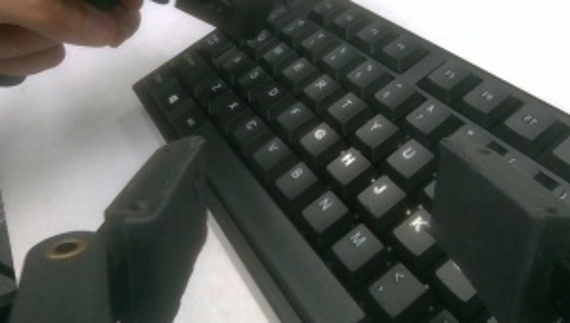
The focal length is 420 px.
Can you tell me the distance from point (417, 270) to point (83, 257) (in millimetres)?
106

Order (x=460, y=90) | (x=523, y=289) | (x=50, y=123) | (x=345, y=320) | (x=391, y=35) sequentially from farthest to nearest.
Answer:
1. (x=50, y=123)
2. (x=391, y=35)
3. (x=460, y=90)
4. (x=345, y=320)
5. (x=523, y=289)

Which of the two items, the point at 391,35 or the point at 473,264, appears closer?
the point at 473,264

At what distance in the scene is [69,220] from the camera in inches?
8.51

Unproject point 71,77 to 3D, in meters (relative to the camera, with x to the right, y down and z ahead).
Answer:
(-0.155, -0.061, 0.297)

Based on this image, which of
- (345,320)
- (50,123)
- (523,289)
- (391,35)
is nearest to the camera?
(523,289)

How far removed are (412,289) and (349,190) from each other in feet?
0.142

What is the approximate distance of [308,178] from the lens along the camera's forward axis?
16.6cm

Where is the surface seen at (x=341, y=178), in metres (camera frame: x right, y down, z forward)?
(0.022, 0.006, 0.162)

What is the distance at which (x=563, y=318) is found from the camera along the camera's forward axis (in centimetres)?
6.8

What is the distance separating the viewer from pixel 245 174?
179mm

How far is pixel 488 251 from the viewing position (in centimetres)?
7.8

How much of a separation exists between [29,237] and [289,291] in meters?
0.152

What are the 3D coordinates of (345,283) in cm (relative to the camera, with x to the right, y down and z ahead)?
(2.0, 4.1, 14.3)

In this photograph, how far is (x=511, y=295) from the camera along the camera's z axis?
73 mm

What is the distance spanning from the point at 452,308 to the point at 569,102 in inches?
4.43

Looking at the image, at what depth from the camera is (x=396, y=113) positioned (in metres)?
0.173

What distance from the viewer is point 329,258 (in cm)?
15.0

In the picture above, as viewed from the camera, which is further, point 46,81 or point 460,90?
point 46,81

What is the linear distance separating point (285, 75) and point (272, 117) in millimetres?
25

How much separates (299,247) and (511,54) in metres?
0.145

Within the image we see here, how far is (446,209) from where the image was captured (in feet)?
0.299
